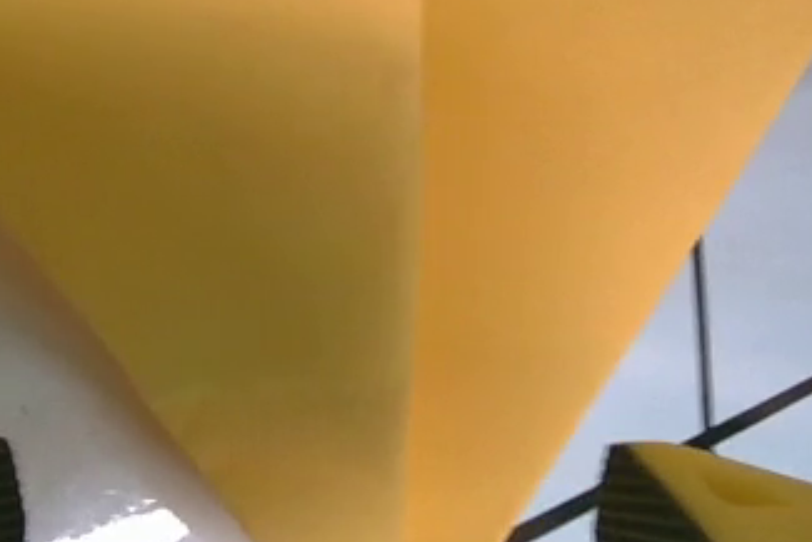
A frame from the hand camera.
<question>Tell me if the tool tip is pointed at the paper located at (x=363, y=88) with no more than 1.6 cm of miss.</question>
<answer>Nope</answer>
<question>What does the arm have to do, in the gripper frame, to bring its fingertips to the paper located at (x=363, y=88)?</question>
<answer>0.5 cm right, then 3.7 cm up, then 1.1 cm forward</answer>
